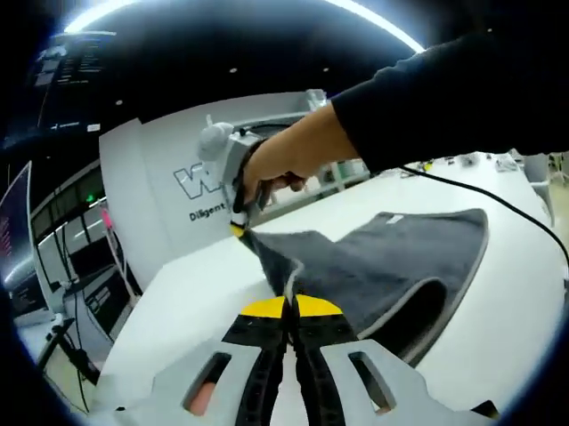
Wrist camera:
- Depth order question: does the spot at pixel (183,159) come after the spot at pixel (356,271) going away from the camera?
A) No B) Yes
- B)
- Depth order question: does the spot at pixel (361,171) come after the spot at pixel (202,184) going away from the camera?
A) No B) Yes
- B)
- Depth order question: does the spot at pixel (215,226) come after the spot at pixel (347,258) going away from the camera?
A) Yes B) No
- A)
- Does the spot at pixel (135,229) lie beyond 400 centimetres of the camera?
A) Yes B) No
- B)
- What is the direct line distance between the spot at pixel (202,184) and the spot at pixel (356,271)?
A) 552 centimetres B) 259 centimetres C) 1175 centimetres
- B)
